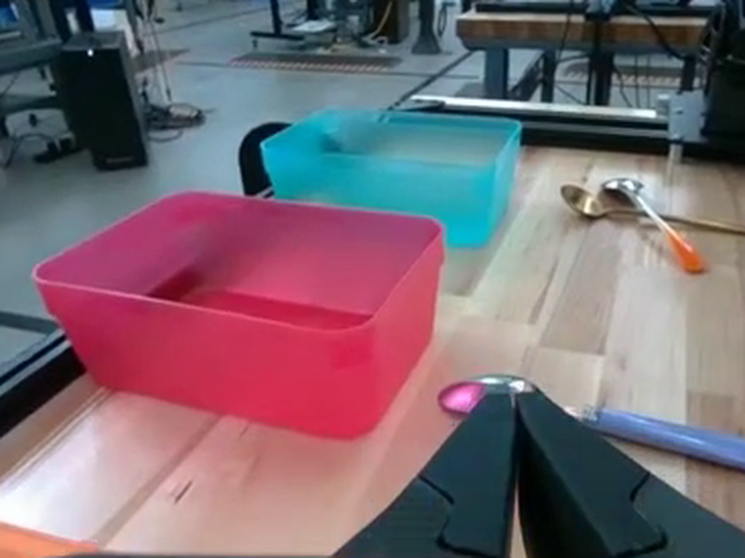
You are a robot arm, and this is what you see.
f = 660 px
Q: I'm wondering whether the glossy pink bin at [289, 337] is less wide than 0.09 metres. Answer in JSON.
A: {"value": false}
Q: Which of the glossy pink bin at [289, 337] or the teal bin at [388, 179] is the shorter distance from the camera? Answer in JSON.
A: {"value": "glossy pink bin"}
